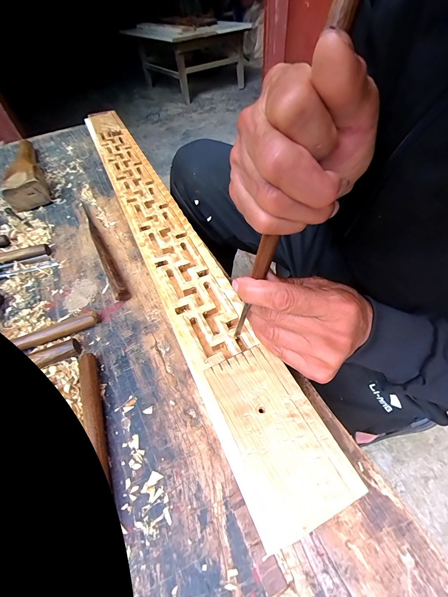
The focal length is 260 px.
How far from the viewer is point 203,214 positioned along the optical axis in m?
0.433

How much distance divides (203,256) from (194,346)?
0.131 m

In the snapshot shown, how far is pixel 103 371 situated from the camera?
0.924ft

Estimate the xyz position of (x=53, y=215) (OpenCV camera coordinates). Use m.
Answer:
(-0.306, -0.150, 0.465)

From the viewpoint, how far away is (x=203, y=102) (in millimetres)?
2232

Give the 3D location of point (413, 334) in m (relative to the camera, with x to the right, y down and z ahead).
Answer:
(0.175, 0.033, 0.239)

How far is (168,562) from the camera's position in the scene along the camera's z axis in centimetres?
19.0

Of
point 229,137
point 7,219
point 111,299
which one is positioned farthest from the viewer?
point 229,137

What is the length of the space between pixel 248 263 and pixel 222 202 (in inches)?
23.74

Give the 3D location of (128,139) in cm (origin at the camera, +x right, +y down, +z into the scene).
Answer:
(-21.1, -35.1, 57.2)

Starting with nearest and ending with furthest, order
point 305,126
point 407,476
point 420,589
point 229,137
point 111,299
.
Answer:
1. point 305,126
2. point 420,589
3. point 111,299
4. point 407,476
5. point 229,137

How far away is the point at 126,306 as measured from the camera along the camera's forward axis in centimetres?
33.0

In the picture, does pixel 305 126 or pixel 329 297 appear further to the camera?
pixel 329 297

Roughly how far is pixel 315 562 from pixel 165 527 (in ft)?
0.372

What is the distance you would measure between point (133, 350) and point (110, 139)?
1.729ft

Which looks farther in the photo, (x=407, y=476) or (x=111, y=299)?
(x=407, y=476)

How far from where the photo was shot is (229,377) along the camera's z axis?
239mm

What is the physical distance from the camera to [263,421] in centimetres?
21.6

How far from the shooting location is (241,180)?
6.91 inches

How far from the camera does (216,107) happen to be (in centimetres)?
213.5

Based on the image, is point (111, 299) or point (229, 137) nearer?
point (111, 299)

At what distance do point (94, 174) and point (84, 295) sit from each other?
33.7 cm

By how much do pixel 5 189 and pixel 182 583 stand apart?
1.913ft
